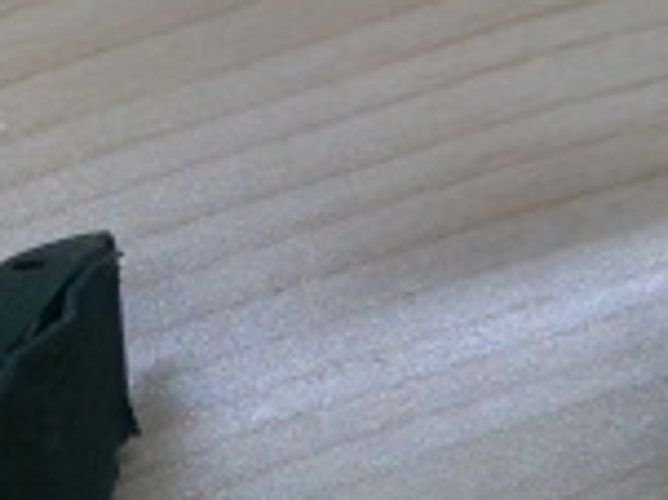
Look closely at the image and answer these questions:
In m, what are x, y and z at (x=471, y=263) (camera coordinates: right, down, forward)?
(0.017, 0.002, 0.116)

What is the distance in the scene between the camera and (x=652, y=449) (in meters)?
0.105

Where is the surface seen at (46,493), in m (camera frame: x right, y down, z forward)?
(-0.022, 0.019, 0.073)

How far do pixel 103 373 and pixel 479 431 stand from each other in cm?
4.3

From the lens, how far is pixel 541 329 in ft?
0.366

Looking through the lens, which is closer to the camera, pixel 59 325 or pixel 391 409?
pixel 59 325

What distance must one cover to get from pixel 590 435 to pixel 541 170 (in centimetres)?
3.5

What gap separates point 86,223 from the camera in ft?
0.389

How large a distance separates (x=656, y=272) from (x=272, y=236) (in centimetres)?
4.7

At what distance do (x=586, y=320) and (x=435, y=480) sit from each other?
0.087 feet

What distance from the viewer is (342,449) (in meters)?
0.105

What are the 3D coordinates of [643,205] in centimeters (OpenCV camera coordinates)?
(3.9, -0.6, 11.9)

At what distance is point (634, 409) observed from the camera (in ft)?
0.351

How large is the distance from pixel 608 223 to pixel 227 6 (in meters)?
0.061

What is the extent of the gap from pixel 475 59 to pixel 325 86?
2.1cm

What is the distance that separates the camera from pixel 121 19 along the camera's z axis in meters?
0.134

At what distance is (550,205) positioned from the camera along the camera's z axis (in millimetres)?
120

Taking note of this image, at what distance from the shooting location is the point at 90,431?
0.082 meters

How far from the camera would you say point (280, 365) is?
0.110 m
